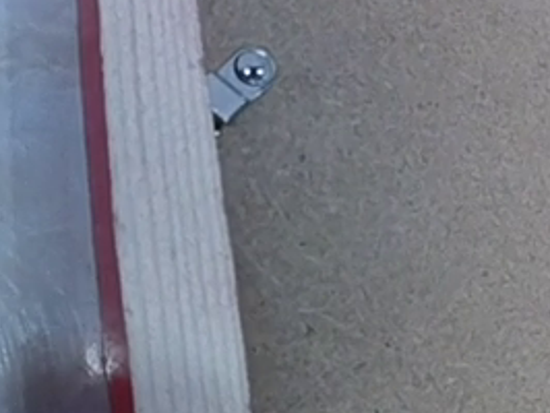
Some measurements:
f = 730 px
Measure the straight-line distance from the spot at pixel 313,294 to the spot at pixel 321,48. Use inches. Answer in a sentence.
Going straight from the spot at pixel 313,294 to the spot at pixel 321,48 covers 1.9 in.
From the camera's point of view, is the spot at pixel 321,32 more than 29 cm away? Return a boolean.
false
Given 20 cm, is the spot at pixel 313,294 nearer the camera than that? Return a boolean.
true
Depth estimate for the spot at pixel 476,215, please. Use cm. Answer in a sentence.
The depth of the spot at pixel 476,215 is 13.8 cm.
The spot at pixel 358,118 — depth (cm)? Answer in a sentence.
The spot at pixel 358,118 is at a depth of 13.4 cm.
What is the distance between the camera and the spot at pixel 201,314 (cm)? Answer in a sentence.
The estimated depth of the spot at pixel 201,314 from the camera is 11.0 cm.
